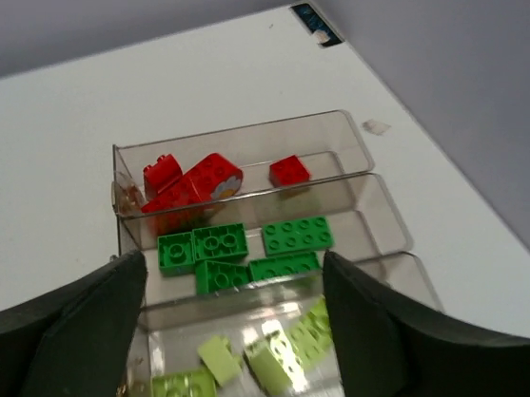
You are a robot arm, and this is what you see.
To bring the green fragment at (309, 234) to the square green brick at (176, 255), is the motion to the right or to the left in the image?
left
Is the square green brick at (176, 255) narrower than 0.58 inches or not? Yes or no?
no
